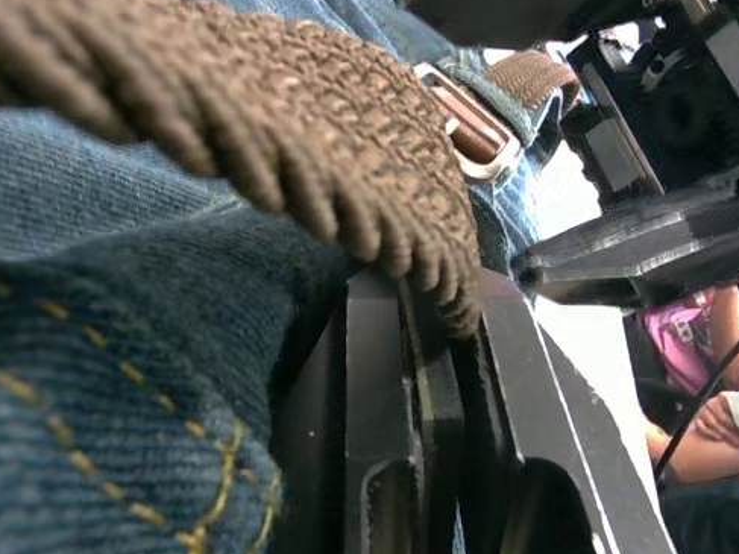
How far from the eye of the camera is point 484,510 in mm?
61

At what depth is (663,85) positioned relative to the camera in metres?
0.148

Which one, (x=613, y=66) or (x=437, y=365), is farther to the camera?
(x=613, y=66)

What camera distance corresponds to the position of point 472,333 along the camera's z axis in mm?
69

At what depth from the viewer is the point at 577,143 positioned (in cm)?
16.7

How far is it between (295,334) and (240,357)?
1.1 cm

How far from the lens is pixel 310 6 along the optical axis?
0.210 m

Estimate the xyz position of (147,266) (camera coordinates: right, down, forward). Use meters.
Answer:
(-0.023, -0.001, 0.062)

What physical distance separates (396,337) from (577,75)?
13.1cm

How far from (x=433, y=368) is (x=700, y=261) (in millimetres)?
82

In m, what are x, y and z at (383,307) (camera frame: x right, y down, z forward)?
(0.002, 0.004, 0.074)

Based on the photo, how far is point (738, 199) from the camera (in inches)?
4.96

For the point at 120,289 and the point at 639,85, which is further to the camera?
the point at 639,85

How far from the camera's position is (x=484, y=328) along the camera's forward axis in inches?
2.70

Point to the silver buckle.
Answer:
(472,129)

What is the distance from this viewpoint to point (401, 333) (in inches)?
2.74

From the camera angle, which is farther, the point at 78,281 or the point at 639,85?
the point at 639,85

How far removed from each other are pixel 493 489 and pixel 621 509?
0.012m
